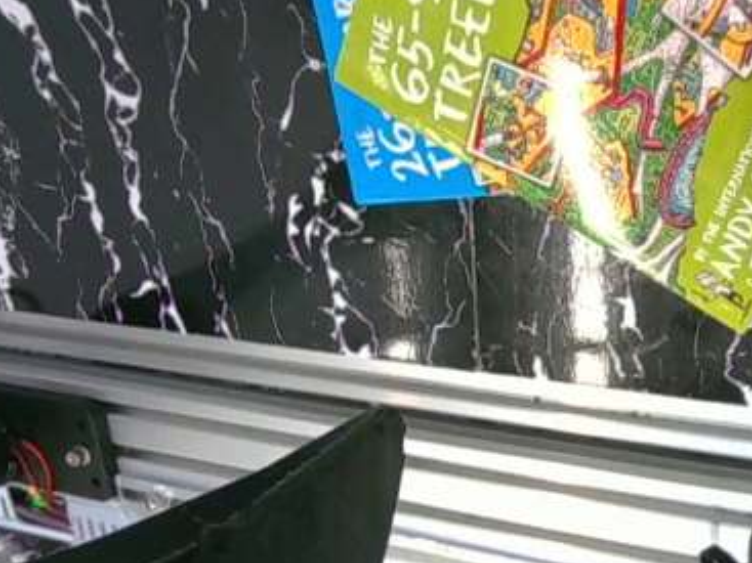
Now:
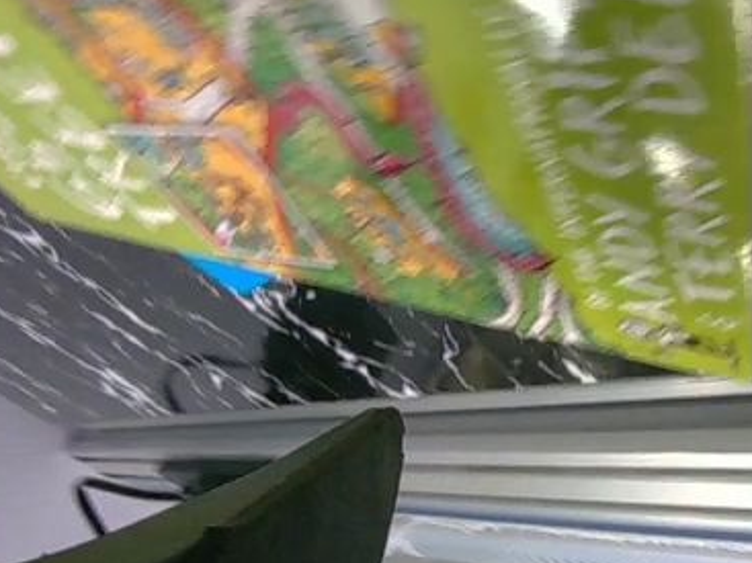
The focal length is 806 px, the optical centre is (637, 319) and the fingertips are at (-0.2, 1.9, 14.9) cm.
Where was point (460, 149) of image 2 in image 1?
[697, 152]
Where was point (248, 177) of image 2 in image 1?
[553, 118]
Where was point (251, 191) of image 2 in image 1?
[543, 126]
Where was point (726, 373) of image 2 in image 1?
[734, 321]
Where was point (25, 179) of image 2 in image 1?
[377, 56]
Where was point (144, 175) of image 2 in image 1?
[478, 89]
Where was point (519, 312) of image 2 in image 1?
[646, 249]
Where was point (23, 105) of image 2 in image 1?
[450, 24]
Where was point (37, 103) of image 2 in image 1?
[459, 27]
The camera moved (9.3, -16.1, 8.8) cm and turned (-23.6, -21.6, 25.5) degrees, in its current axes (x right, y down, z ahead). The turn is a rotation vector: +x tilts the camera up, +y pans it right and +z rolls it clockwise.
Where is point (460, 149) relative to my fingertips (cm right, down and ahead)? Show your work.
In image 1: (697, 152)
Lens distortion: small
Corrected for the turn = (697, 152) rotated by (23.6, 21.6, -25.5) degrees = (872, -377)
Disparity in y = -377 − 149 = -526 px
Pixels from centre = -377 − 319 = -696 px
Depth = (focal length × move down − pixels from centre × move ahead) / disparity = (806 × (-16.1) − (-696) × 8.8) / (-526) = (-12976.6 − (-6124.8)) / (-526) = -6851.8 / (-526) = 13.0 cm
Right of the camera = (x − centre x) × depth / focal length = (460 − 637) × 13.0 / 806 = -2.9 cm
Down from the camera = (y − centre y) × depth / focal length = (149 − 319) × 13.0 / 806 = -2.7 cm
From the fingertips = (right, down, depth) − fingertips = (-2.9, -2.7, 13.0) − (-0.2, 1.9, 14.9) = (-2.7, -4.6, -1.9) cm
If I closed now, would that point be between the fingertips? no
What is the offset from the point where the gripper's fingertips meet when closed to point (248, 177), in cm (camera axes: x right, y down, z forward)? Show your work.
In image 1: (553, 118)
Lens distortion: small
Corrected for the turn = (553, 118) rotated by (23.6, 21.6, -25.5) degrees = (686, -298)
Disparity in y = -298 − 177 = -475 px
Pixels from centre = -298 − 319 = -617 px
Depth = (focal length × move down − pixels from centre × move ahead) / disparity = (806 × (-16.1) − (-617) × 8.8) / (-475) = (-12976.6 − (-5429.6)) / (-475) = -7547 / (-475) = 15.9 cm
Right of the camera = (x − centre x) × depth / focal length = (248 − 637) × 15.9 / 806 = -7.7 cm
Down from the camera = (y − centre y) × depth / focal length = (177 − 319) × 15.9 / 806 = -2.8 cm
From the fingertips = (right, down, depth) − fingertips = (-7.7, -2.8, 15.9) − (-0.2, 1.9, 14.9) = (-7.5, -4.7, 1.0) cm
If I closed now, would that point be between the fingertips? no
